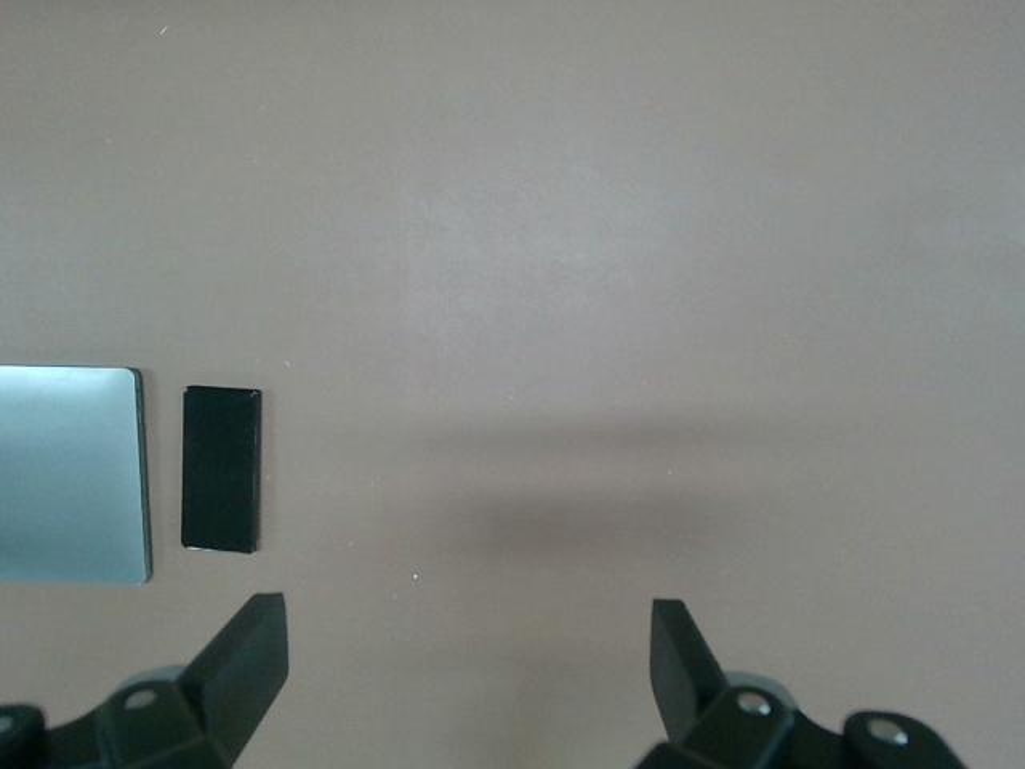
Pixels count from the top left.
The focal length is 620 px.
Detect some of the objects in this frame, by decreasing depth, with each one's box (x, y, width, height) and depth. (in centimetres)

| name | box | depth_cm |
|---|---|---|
| silver laptop | [0, 365, 151, 218] | 59.4 |
| black smartphone | [181, 386, 82, 167] | 58.1 |

